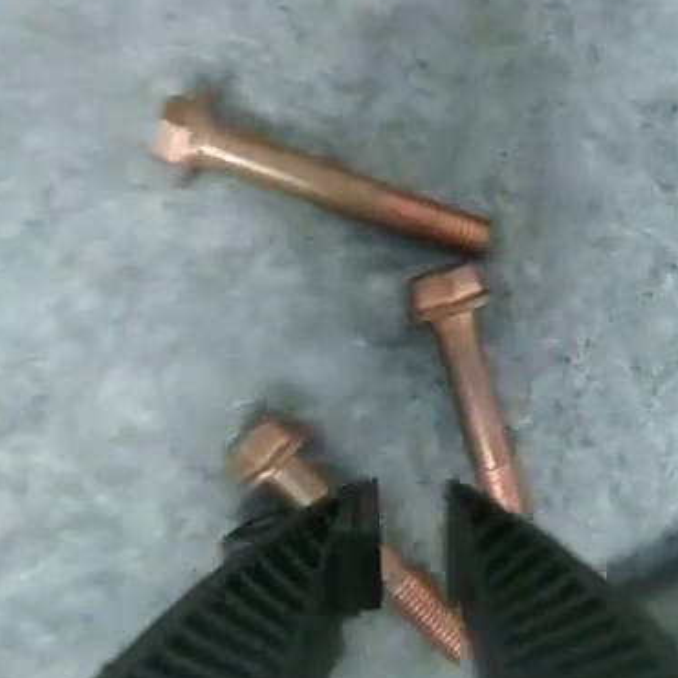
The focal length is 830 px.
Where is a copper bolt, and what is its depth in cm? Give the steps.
Pixel: (193, 138)
Edges: (160, 121), (489, 230)
Apparent size = √((489 - 160)² + (230 - 121)²) = 347 px
Physical size ≈ 7.2 cm
Depth = focal length · physical size / apparent size = 830 · 7.2 / 347 = 17.2 cm
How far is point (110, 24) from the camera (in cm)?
18.0
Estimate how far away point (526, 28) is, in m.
0.190
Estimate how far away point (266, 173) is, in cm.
17.5
